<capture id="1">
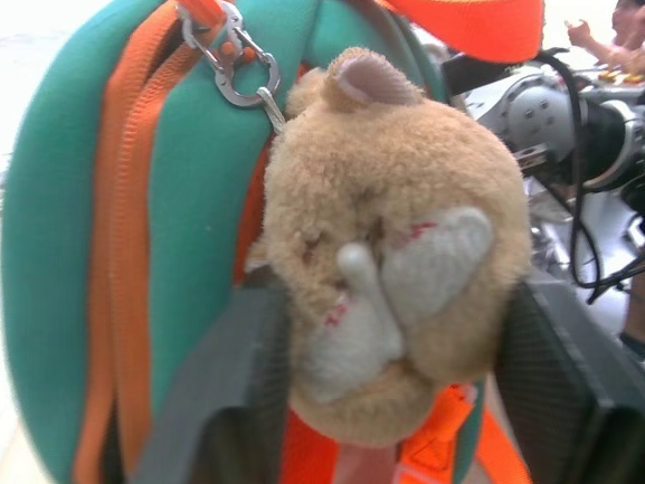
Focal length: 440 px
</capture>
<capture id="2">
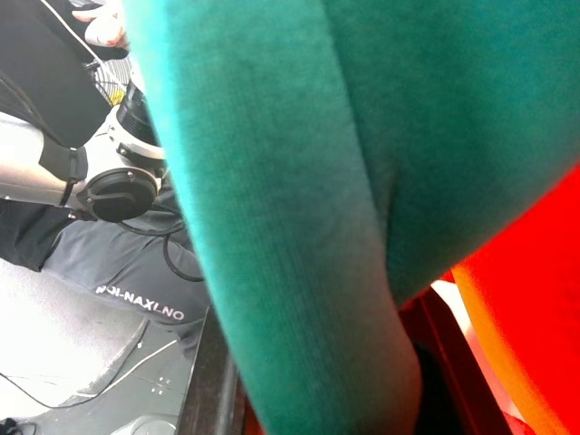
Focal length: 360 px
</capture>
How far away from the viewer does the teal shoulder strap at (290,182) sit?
Approximately 2.0 in
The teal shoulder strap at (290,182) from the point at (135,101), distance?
Approximately 10.8 in
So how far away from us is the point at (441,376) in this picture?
Approximately 2.4 in
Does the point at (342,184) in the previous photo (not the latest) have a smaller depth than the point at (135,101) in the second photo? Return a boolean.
True
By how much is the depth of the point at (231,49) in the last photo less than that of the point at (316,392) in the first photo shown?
1.6 in
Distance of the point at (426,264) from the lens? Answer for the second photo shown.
Approximately 2.4 in
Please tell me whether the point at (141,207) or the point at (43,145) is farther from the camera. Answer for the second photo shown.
The point at (141,207)
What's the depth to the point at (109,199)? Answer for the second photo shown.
Approximately 12.4 in
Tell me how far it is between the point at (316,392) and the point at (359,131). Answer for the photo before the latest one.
Approximately 2.1 in
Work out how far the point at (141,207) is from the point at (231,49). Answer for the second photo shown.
Approximately 12.6 in
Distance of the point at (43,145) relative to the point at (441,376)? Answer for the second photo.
Approximately 13.0 in
